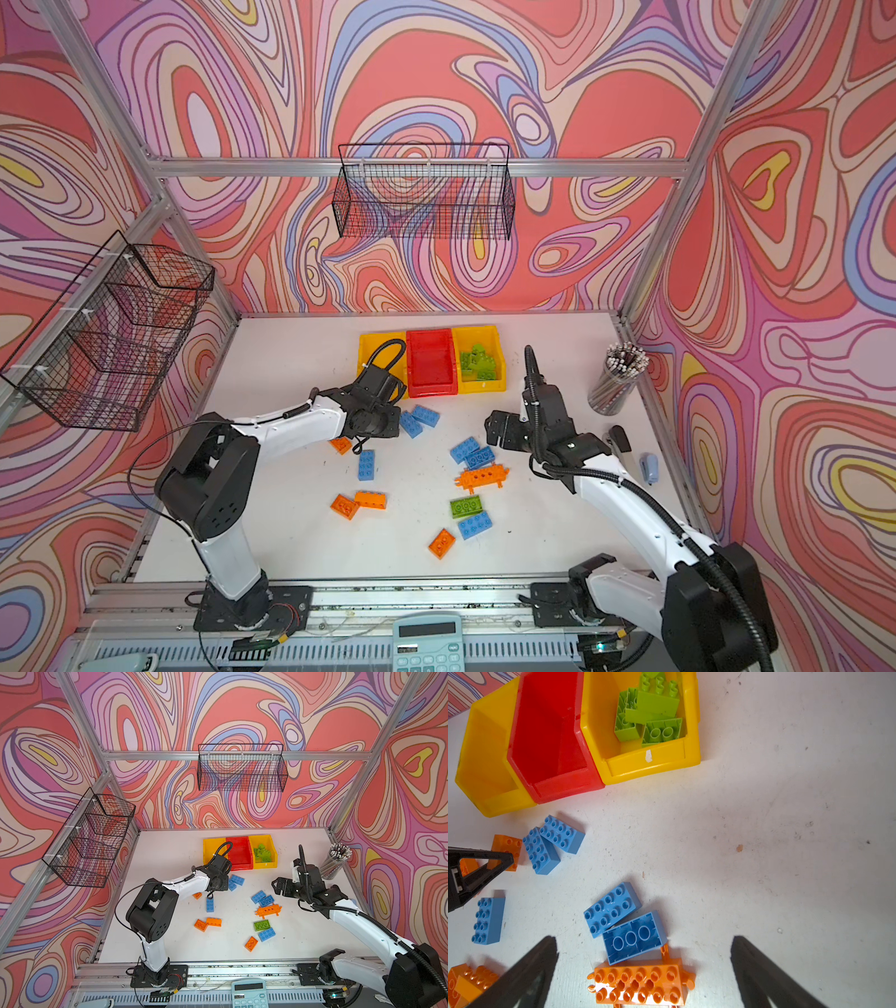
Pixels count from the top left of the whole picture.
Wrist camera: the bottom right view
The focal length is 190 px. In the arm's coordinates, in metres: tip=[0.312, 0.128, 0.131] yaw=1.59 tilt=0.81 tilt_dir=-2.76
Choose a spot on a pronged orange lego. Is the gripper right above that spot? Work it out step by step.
Pronged orange lego: pixel (638, 985)
Where the gripper would land: (684, 921)
Offset right in the image ≈ -0.045 m
Offset up in the image ≈ -0.056 m
Image right, in the arm's axes = (cos(yaw), sin(yaw)) = (cos(1.59), sin(1.59)) = (-0.019, 1.000)
Image up, in the arm's axes = (-sin(yaw), cos(yaw)) = (-1.000, -0.019)
Move = offset right · image right + offset up · image up = -0.045 · (-0.019, 1.000) + (-0.056) · (-1.000, -0.019) = (0.057, -0.044) m
Target = tip + move = (0.312, 0.128) + (0.057, -0.044) = (0.369, 0.084) m
Length of the move = √(0.057² + (-0.044)²) = 0.072 m
Lined up (within 0.02 m)? 0.072 ≥ 0.02, so no
